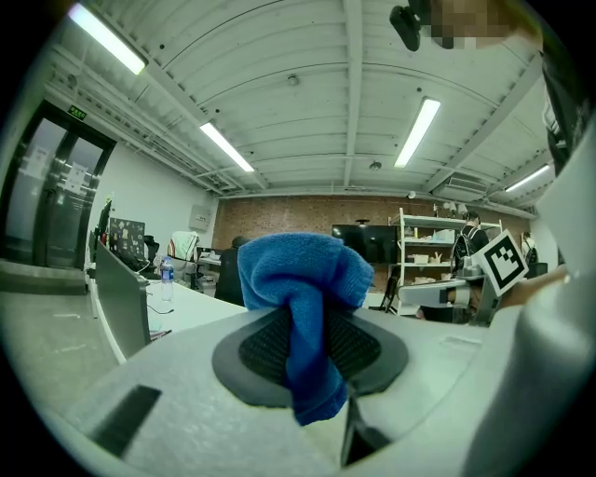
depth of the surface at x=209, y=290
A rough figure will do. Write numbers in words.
Two hundred seventy-eight centimetres

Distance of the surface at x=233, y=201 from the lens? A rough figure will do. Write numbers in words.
Three hundred seventy-six centimetres

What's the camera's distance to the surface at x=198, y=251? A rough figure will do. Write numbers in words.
One hundred seventy-seven centimetres

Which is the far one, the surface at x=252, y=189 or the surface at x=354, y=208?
The surface at x=252, y=189

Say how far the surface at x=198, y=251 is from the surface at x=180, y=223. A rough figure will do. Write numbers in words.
One hundred eighty-five centimetres

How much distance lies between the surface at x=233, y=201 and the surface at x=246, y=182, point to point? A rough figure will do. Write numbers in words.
Seventy-two centimetres

